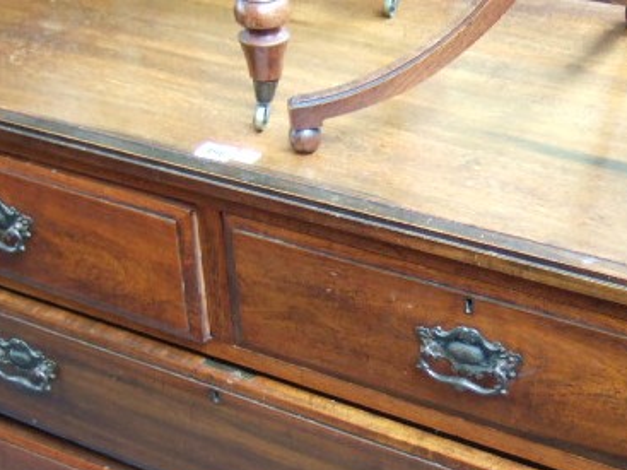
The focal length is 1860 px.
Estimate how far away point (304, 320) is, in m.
1.83
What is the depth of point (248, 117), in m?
1.86
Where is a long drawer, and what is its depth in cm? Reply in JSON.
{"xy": [318, 462], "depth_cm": 192.0}
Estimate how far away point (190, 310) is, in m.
1.89
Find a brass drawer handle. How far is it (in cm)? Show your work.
Location: (467, 361)
Endpoints: (421, 344), (515, 376)
Span in pixels = √((515 − 421)² + (376 − 344)²) = 99 px
True span ≈ 9.4 cm
Distance from the camera = focal length × true span / span in pixels = 1860 × 9.4 / 99 = 176.6 cm
